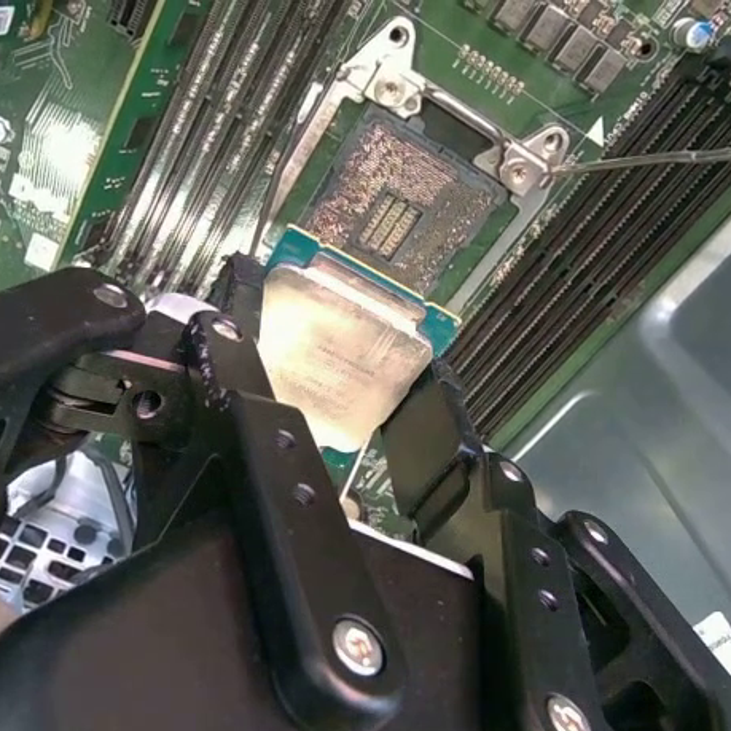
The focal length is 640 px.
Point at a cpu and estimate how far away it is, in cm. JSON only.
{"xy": [346, 343], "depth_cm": 14.4}
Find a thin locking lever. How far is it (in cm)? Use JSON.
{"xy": [680, 155], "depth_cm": 14.4}
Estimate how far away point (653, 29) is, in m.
0.17
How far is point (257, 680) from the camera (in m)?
0.06
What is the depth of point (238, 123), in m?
0.19
